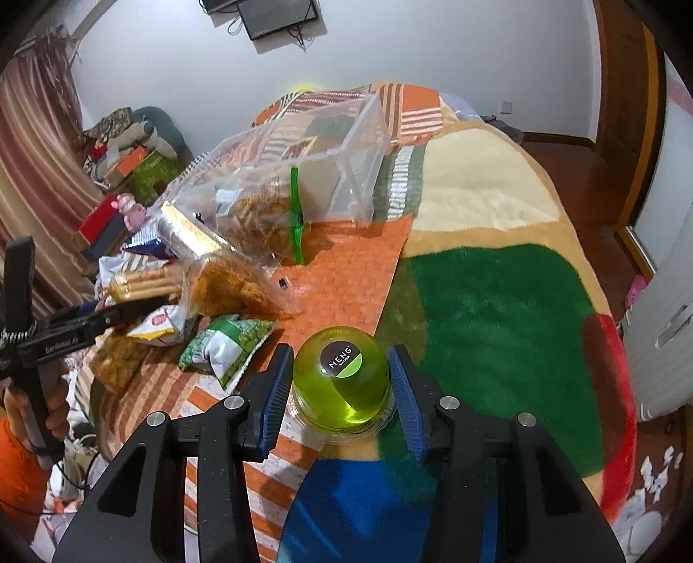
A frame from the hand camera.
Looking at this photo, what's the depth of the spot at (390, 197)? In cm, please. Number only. 24.8
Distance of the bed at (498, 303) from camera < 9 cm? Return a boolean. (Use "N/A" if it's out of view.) False
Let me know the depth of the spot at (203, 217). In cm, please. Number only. 28.2
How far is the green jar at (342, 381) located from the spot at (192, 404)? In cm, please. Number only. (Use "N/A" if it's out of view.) 11.7
